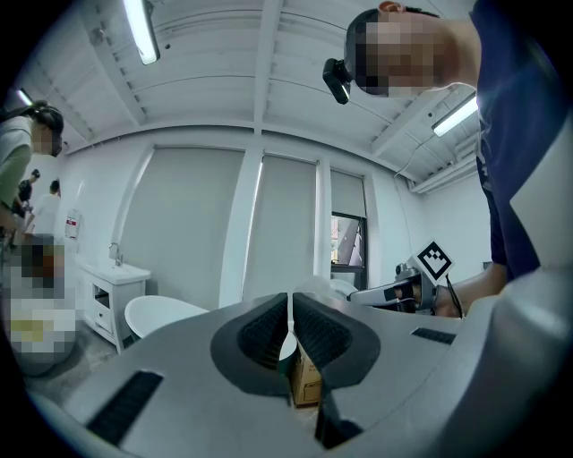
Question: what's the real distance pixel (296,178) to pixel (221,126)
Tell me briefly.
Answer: About 1.30m apart.

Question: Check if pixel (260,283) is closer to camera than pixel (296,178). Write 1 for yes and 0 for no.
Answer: 1

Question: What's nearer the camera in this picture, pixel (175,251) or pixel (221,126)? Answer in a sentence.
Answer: Pretty sure it's pixel (175,251).

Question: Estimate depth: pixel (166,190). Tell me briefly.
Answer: Around 1.34m.

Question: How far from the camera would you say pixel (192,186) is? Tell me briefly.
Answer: Looks like 1.43m.

